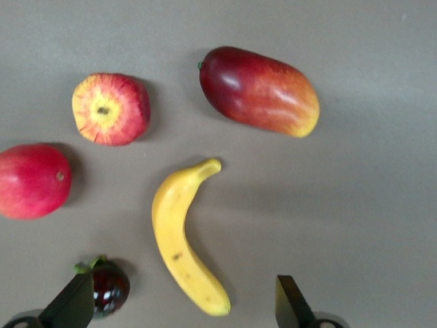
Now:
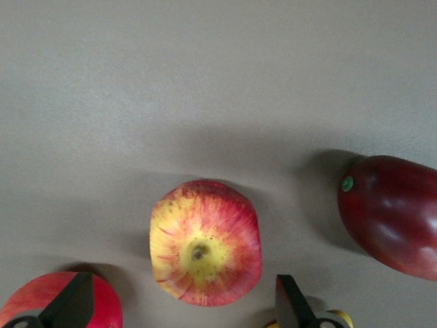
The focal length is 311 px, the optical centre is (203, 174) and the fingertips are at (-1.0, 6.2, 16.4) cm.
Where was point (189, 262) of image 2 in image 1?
[97, 115]
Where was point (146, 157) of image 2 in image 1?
[75, 62]
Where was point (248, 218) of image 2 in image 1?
[130, 86]
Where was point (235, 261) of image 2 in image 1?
[123, 112]
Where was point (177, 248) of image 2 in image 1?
[87, 106]
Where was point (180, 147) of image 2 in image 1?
[98, 53]
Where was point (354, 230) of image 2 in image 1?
[208, 98]
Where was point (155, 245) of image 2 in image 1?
[74, 105]
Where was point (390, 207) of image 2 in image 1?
[223, 78]
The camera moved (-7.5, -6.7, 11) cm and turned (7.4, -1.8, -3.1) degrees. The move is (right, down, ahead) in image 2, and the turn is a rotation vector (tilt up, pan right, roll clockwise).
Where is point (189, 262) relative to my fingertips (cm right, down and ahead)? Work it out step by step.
Same point in image 1: (97, 115)
Lens distortion: small
Without the rotation = (97, 115) rotated by (-7.4, 1.8, 3.1) degrees = (112, 151)
Shift in y = 151 - 262 = -111 px
Pixels from centre = 151 - 174 = -23 px
Depth = (focal length * move down - pixels from centre * move ahead) / shift = (311 * (-6.7) - (-23) * 11) / (-111) = (-2083.7 - (-253)) / (-111) = -1830.7 / (-111) = 16.5 cm
Right of the camera = (x - centre x) * depth / focal length = (189 - 203) * 16.5 / 311 = -0.7 cm
Down from the camera = (y - centre y) * depth / focal length = (262 - 174) * 16.5 / 311 = 4.7 cm
Offset = (right, down, depth) - fingertips = (-0.7, 4.7, 16.5) - (-1.0, 6.2, 16.4) = (0.3, -1.5, 0.1) cm
Between the fingers? maybe
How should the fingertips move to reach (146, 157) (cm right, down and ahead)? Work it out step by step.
Same point in image 1: (75, 62)
Lens distortion: small
Without the rotation = (75, 62) rotated by (-7.4, 1.8, 3.1) degrees = (96, 101)
Shift in y = 101 - 157 = -56 px
Pixels from centre = 101 - 174 = -73 px
Depth = (focal length * move down - pixels from centre * move ahead) / shift = (311 * (-6.7) - (-73) * 11) / (-56) = (-2083.7 - (-803)) / (-56) = -1280.7 / (-56) = 22.9 cm
Right of the camera = (x - centre x) * depth / focal length = (146 - 203) * 22.9 / 311 = -4.2 cm
Down from the camera = (y - centre y) * depth / focal length = (157 - 174) * 22.9 / 311 = -1.3 cm
Offset = (right, down, depth) - fingertips = (-4.2, -1.3, 22.9) - (-1.0, 6.2, 16.4) = (-3.2, -7.5, 6.5) cm
Between the fingers? no
